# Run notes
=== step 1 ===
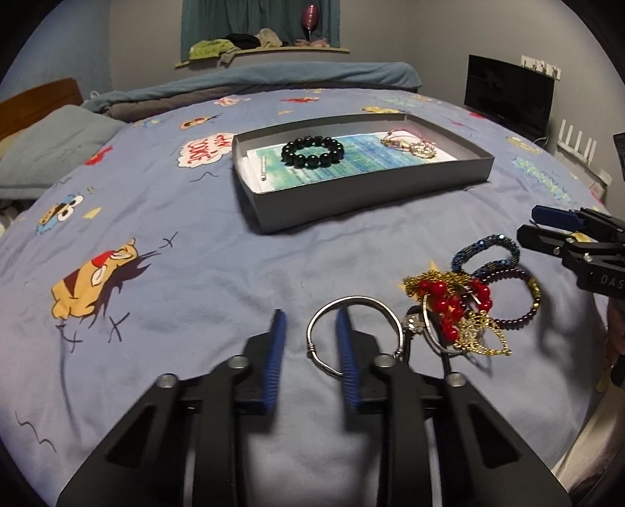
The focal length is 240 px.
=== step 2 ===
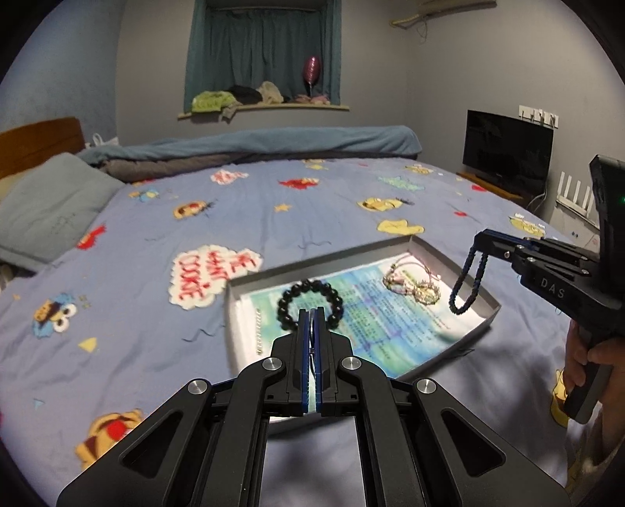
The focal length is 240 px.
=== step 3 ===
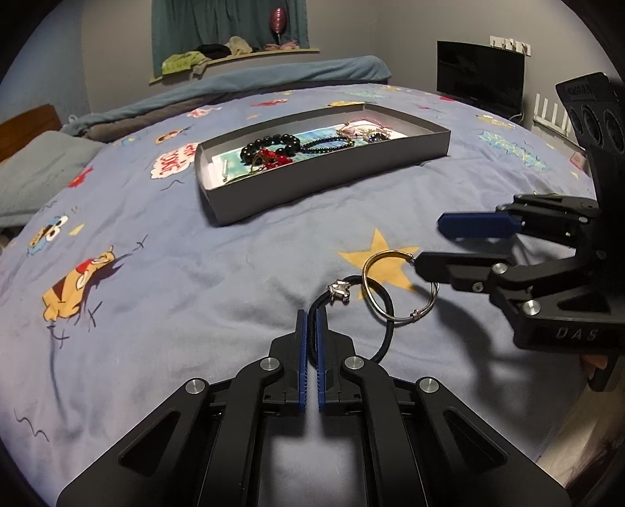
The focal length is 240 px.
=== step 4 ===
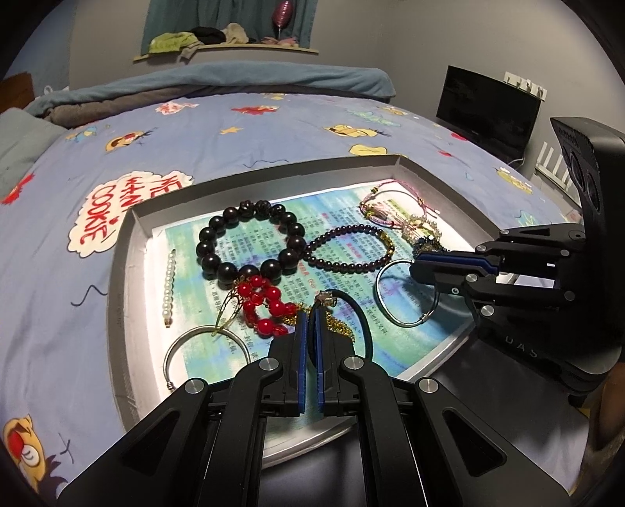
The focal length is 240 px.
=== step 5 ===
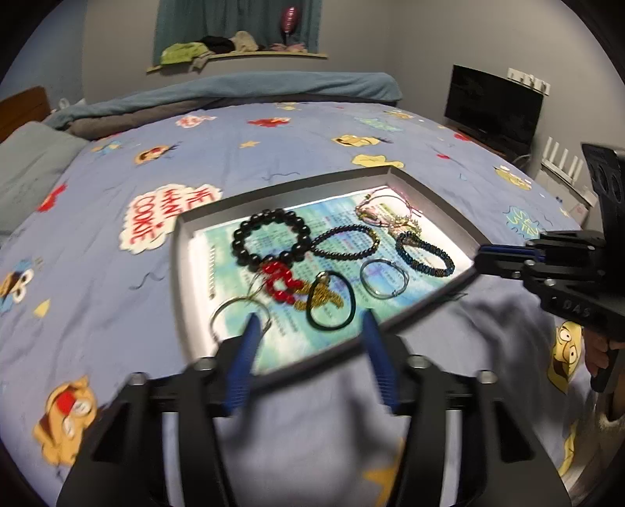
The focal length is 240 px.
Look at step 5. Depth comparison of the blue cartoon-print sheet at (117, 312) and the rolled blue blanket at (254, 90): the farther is the rolled blue blanket.
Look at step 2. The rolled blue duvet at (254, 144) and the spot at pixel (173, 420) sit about 1130 millimetres from each other.
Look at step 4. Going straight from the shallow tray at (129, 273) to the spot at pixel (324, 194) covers 188 millimetres.
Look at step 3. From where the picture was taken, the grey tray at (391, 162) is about 225 millimetres away.
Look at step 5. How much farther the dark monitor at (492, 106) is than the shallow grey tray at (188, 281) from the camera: 753 millimetres.
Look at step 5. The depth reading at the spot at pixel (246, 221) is 253 millimetres.
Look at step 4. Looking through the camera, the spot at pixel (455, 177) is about 347 millimetres away.
